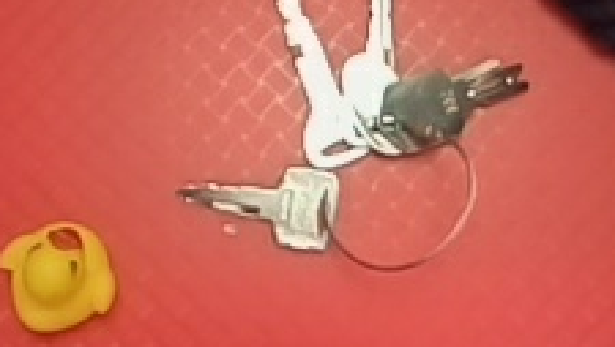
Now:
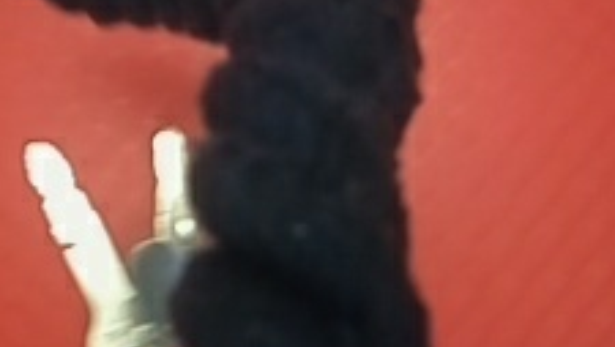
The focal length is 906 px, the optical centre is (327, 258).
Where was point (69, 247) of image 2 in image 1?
[299, 58]
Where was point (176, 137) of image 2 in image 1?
out of view
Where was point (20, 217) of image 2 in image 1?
[257, 34]
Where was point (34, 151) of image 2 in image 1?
out of view
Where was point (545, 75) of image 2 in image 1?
out of view
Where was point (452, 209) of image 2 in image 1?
[586, 60]
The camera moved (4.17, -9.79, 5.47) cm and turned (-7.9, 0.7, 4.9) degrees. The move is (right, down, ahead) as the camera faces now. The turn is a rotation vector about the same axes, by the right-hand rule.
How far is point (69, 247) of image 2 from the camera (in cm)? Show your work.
Same point in image 1: (299, 58)
Lens distortion: small
With the camera's turn undone = (299, 58) rotated by (7.9, -0.7, -4.9) degrees = (263, -74)
Disparity in y = -74 - 247 = -321 px
Pixels from centre = -74 - 258 = -332 px
Depth = (focal length · move down - pixels from centre · move ahead) / disparity = (906 · (-9.79) - (-332) · 5.47) / (-321) = (-8869.74 - (-1816.04)) / (-321) = -7053.7 / (-321) = 22.0 cm
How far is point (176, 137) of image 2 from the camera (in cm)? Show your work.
Same point in image 1: out of view, so can't triangulate
Depth ≈ 21.9 cm
